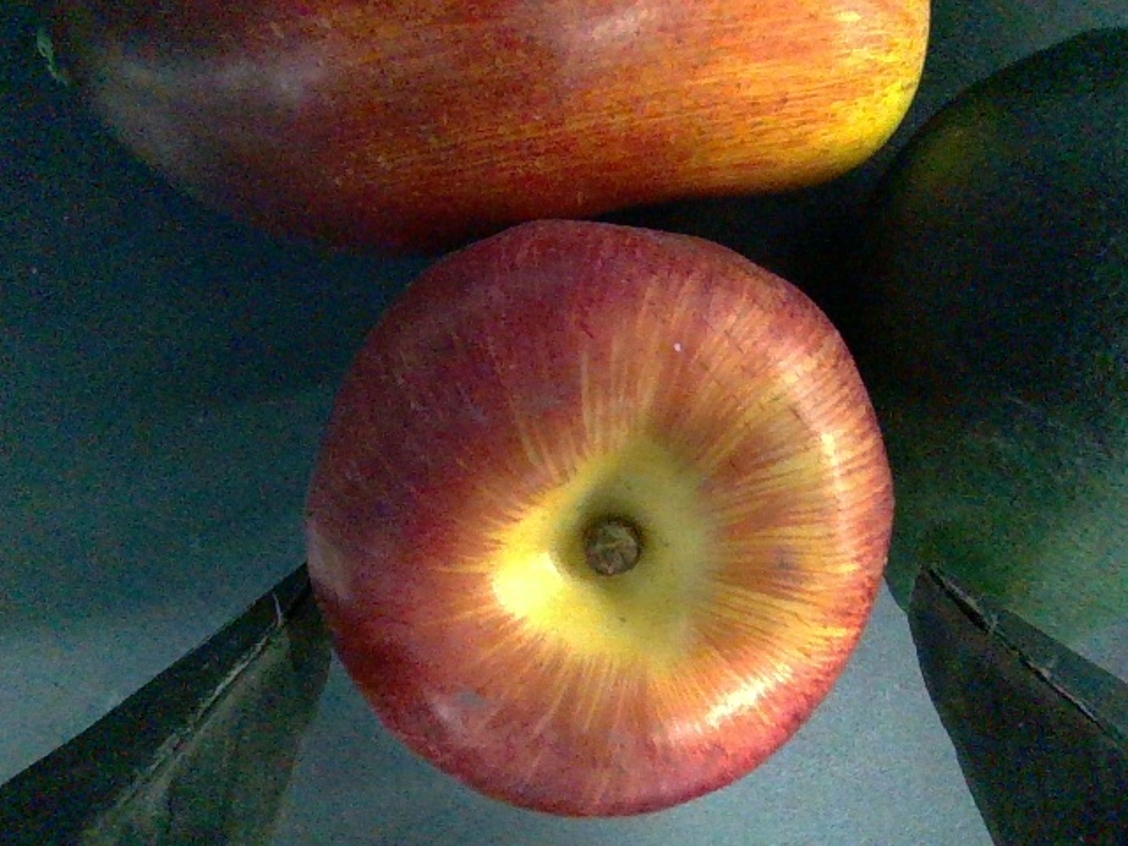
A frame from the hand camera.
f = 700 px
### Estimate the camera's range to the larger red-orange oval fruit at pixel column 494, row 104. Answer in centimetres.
7.9 centimetres

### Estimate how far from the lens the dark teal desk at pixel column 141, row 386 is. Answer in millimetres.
139 millimetres

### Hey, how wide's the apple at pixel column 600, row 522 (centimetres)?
6.2 centimetres

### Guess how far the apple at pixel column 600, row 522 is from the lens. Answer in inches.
3.0 inches

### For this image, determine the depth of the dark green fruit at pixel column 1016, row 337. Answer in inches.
3.4 inches

